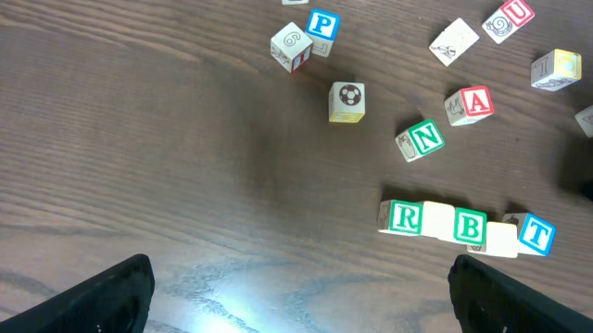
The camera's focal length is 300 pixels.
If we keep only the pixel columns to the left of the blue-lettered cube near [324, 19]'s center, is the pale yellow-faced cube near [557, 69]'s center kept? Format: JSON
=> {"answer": "no"}
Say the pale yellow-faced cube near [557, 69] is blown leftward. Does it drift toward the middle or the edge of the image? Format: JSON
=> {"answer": "the middle"}
